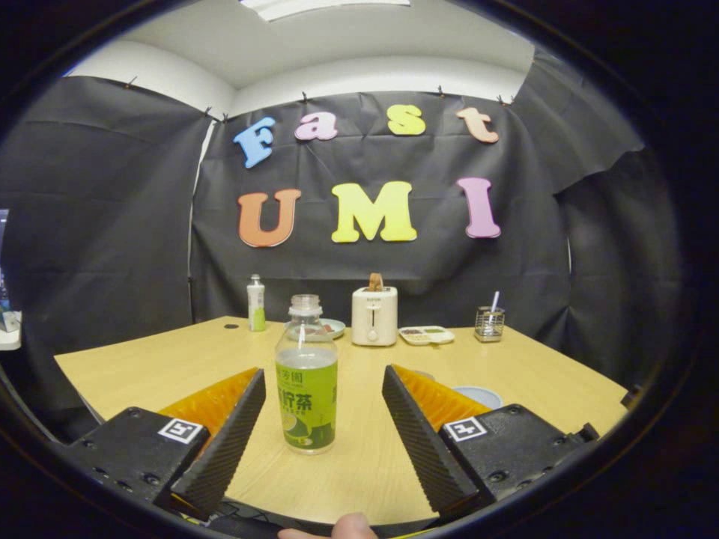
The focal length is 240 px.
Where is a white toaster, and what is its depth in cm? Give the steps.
Pixel: (374, 317)
Endpoints: (351, 316), (397, 316)
Size in the image = 397 - 351 = 46 px
Real size ≈ 12.2 cm
Distance from the camera = focal length * real size / size in the image = 240 * 12.2 / 46 = 63.7 cm
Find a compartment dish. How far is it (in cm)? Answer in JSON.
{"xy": [428, 335], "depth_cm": 62.0}
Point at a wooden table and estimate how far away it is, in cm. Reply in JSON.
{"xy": [154, 367], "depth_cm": 35.9}
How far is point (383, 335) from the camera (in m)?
0.603
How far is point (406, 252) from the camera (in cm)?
88.8
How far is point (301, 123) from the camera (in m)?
1.009
